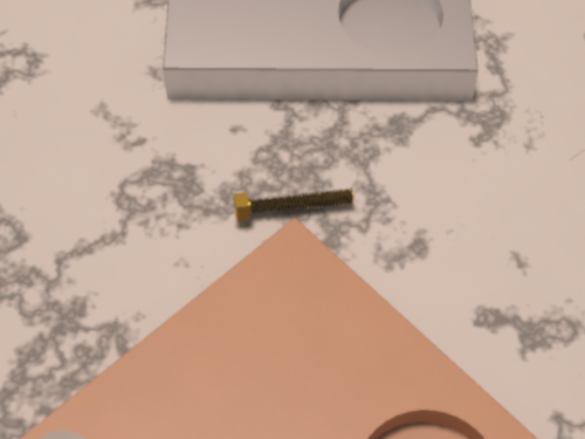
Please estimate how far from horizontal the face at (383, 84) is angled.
90 deg
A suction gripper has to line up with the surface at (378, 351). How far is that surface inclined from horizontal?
0 deg
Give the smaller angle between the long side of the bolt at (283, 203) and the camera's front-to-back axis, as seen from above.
83 deg
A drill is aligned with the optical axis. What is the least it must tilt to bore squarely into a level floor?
31 deg
